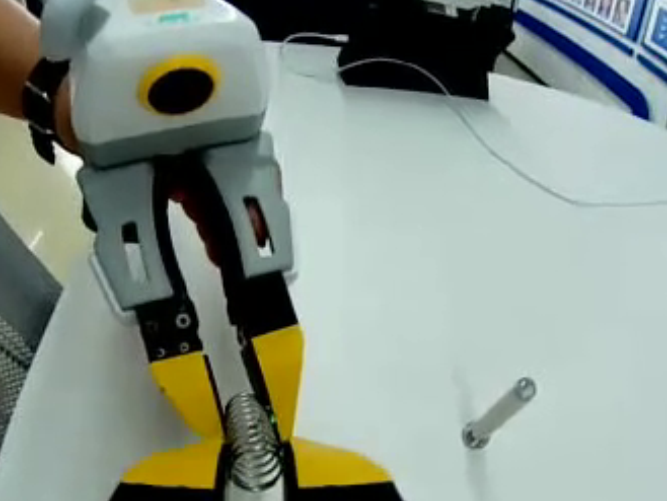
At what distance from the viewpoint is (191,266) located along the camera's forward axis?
278 millimetres

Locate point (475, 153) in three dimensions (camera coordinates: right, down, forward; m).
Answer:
(0.163, -0.107, 0.457)

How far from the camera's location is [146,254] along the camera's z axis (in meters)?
0.150

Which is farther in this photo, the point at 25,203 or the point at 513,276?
the point at 25,203

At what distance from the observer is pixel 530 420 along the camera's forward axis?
0.231 meters

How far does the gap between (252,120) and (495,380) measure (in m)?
0.209

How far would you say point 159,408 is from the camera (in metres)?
0.201

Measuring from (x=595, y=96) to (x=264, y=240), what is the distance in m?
3.281

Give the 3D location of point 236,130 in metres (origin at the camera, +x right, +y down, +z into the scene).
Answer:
(-0.039, -0.049, 0.166)

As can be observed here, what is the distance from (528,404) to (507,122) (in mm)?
425

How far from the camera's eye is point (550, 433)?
225 millimetres

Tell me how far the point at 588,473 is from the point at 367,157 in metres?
0.334

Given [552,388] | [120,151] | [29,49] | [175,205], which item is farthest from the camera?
[175,205]

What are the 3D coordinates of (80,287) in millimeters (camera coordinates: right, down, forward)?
(-166, 25, 247)

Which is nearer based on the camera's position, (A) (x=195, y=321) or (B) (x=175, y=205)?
(A) (x=195, y=321)

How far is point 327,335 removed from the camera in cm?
25.6

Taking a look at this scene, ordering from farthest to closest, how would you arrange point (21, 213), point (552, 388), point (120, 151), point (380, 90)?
point (21, 213) → point (380, 90) → point (552, 388) → point (120, 151)

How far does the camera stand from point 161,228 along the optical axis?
0.160 m

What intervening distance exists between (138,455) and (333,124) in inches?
14.79

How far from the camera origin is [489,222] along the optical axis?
0.367 metres

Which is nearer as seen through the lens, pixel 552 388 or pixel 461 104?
pixel 552 388

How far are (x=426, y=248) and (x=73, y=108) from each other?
0.265 meters

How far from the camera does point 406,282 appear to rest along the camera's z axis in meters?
0.298
